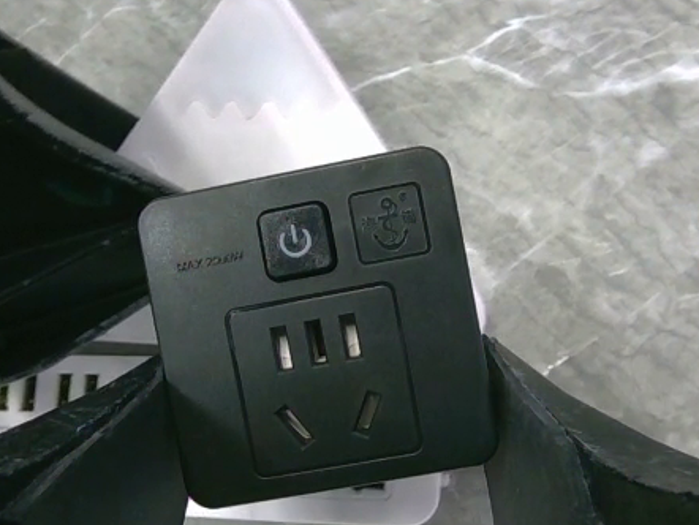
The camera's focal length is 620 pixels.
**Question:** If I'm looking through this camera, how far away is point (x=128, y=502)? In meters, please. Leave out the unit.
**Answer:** 0.100

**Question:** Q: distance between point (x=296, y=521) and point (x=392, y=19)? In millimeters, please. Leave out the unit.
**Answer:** 188

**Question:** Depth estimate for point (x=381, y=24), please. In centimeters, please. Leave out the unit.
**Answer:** 24.7

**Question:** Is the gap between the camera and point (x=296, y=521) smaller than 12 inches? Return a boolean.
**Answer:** true

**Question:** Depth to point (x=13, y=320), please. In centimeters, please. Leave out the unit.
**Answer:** 15.4

